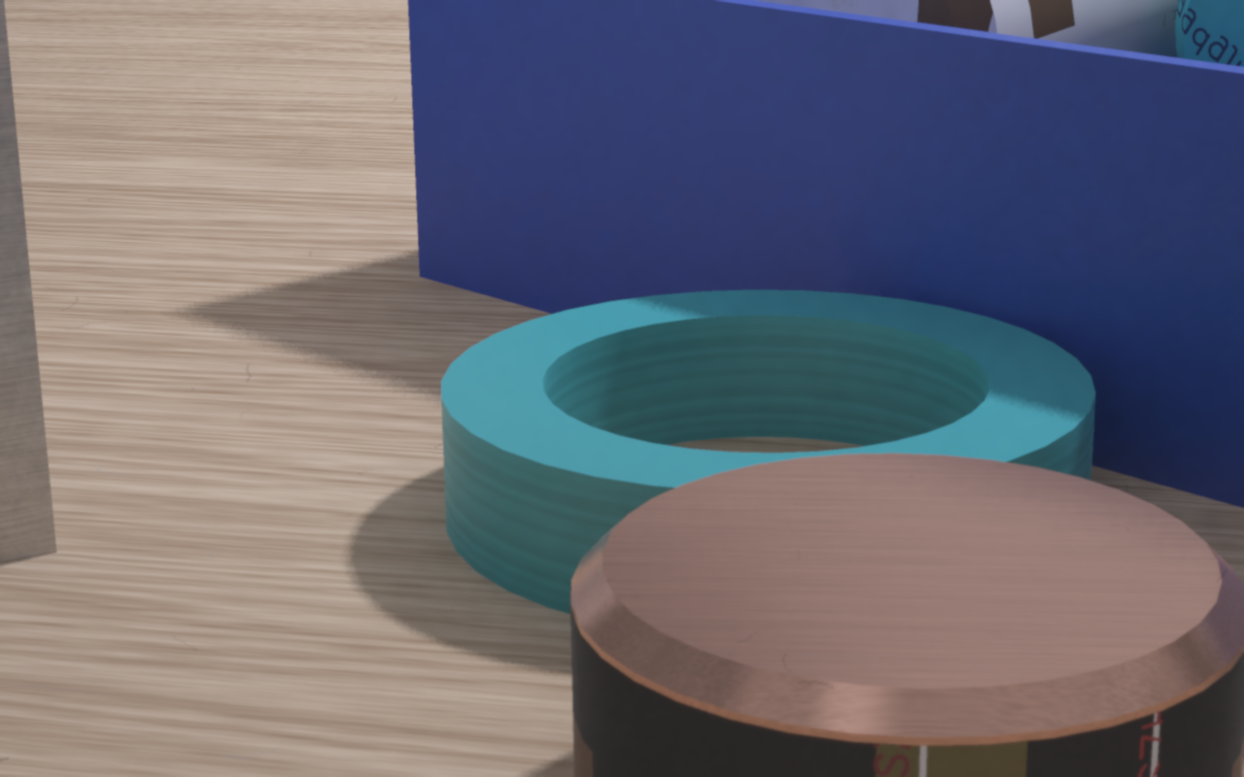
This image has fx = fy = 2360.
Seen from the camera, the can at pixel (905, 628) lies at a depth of two hundred seventy-six millimetres.
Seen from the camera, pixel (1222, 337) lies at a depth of four hundred three millimetres.
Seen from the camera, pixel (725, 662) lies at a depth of two hundred sixty-nine millimetres.
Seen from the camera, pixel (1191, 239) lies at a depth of four hundred three millimetres.
